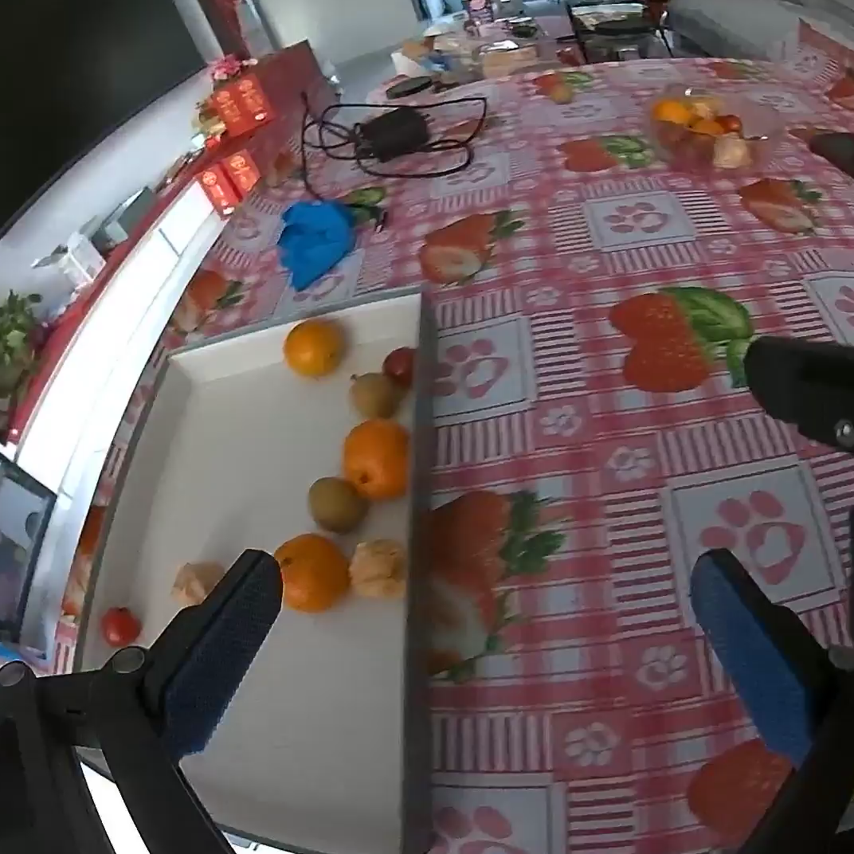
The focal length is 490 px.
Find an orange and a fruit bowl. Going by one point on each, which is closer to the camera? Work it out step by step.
Orange: at (375, 451), depth ≈ 22.4 cm
Fruit bowl: at (703, 131), depth ≈ 33.1 cm
Comparison: 22.4 < 33.1
Answer: orange
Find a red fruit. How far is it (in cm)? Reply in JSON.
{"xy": [119, 624], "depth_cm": 19.8}
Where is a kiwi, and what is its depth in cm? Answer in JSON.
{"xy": [335, 505], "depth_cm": 22.0}
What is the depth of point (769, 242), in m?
0.282
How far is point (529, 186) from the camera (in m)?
0.381
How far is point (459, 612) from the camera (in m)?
0.197
